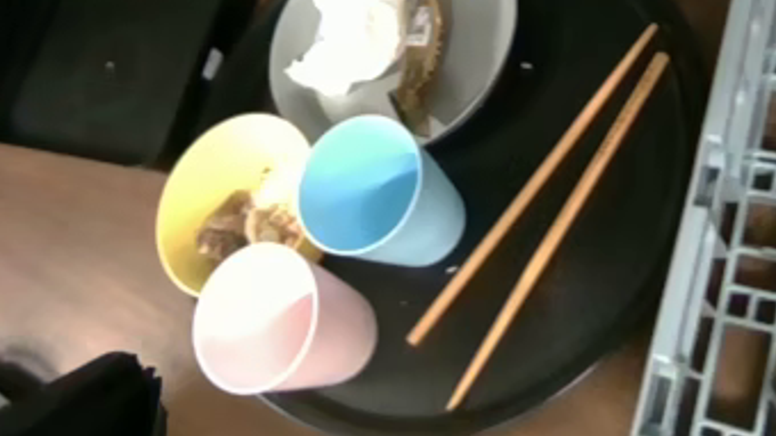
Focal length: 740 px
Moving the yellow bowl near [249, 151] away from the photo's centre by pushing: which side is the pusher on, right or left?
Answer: Right.
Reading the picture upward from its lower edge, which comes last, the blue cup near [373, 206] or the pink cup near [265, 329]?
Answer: The blue cup.
